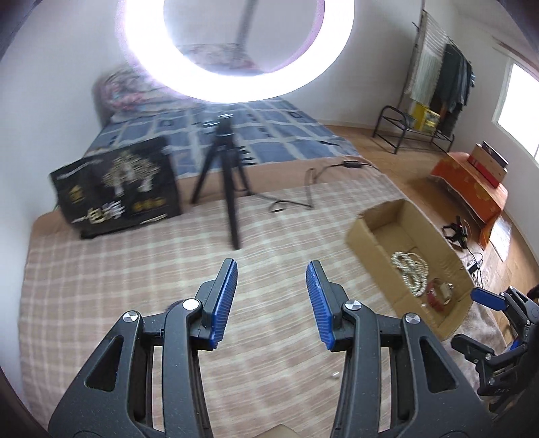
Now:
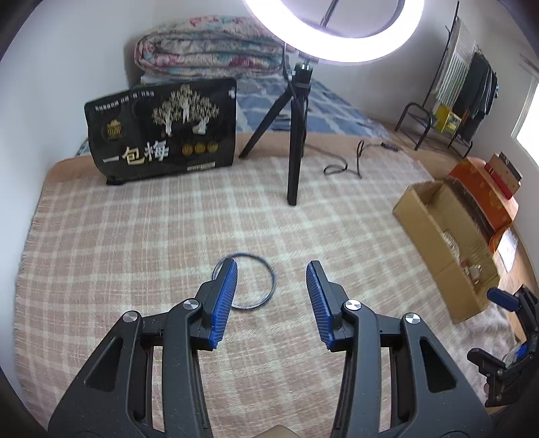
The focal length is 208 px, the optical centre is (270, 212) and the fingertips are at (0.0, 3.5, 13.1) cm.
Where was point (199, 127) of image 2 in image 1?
[143, 185]
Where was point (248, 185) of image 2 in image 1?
[195, 233]
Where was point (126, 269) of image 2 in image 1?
[99, 315]
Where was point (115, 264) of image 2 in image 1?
[91, 310]
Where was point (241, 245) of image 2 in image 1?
[185, 292]
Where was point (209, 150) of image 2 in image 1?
[156, 205]
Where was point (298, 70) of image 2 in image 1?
[219, 120]
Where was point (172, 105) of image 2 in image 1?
[118, 169]
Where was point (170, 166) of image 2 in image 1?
[128, 221]
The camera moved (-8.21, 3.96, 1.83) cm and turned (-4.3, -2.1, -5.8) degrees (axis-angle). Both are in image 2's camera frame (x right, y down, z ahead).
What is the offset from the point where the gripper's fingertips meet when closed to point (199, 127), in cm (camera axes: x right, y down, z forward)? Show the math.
Match in image 1: (143, 185)
Lens distortion: too large to triangulate
Depth by eye ~ 27.4 cm
Right of the camera ~ -10.3 cm
Down from the camera ~ -12.5 cm
Offset = (right, down, depth) - fingertips = (-10.3, -12.5, 27.4) - (0.0, 3.5, 13.1) = (-10.3, -16.0, 14.3) cm
If I closed now, would that point be between the fingertips? no
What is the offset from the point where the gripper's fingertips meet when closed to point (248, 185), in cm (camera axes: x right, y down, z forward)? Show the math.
Match in image 1: (195, 233)
Lens distortion: too large to triangulate
Depth by eye ~ 31.9 cm
Right of the camera = (x - centre x) * depth / focal length = (248 - 270) * 31.9 / 208 = -3.4 cm
Down from the camera = (y - centre y) * depth / focal length = (185 - 212) * 31.9 / 208 = -4.1 cm
Offset = (right, down, depth) - fingertips = (-3.4, -4.1, 31.9) - (0.0, 3.5, 13.1) = (-3.4, -7.6, 18.8) cm
If I closed now, would that point be between the fingertips? no
